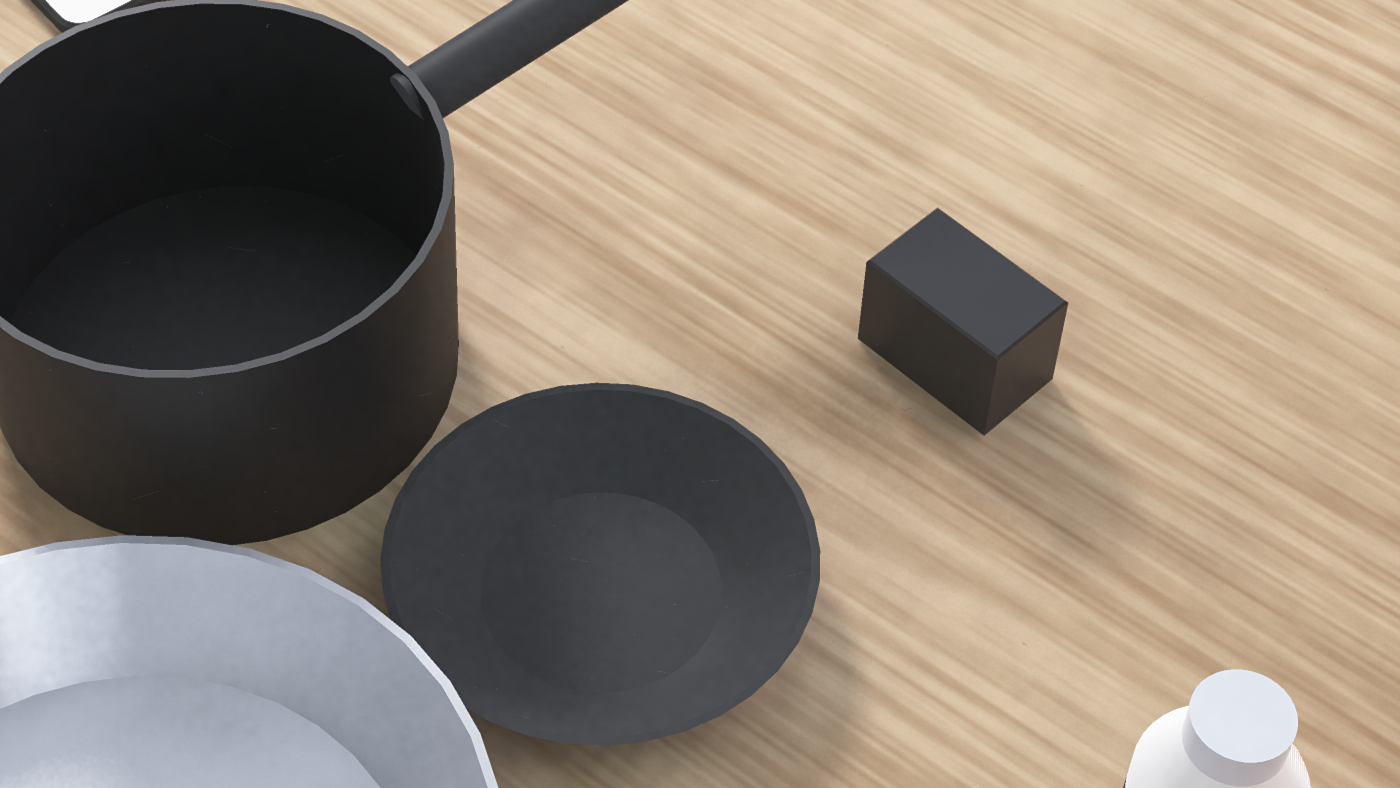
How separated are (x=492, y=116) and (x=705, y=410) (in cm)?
18.2

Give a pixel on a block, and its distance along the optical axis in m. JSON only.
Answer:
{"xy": [961, 320], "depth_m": 0.924}

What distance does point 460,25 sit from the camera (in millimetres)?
1069

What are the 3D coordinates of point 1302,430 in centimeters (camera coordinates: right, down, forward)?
(21.4, 1.3, 95.4)

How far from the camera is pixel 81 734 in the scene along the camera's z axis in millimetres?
860

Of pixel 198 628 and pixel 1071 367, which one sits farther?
pixel 1071 367

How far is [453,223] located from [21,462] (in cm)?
17.3

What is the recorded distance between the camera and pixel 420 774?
0.83m

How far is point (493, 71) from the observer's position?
92.6 cm

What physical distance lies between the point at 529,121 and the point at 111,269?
0.558 ft

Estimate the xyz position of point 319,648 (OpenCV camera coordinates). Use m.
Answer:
(-0.121, 0.081, 0.856)

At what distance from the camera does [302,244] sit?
99.1cm

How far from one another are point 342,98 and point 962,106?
247 millimetres

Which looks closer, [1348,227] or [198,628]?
[198,628]

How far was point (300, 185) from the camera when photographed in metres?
1.00

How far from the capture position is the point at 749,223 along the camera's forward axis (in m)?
1.01

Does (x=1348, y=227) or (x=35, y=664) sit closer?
(x=35, y=664)

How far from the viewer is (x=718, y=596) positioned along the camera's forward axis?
899mm

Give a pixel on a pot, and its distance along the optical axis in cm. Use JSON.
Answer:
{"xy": [234, 252], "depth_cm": 98.7}
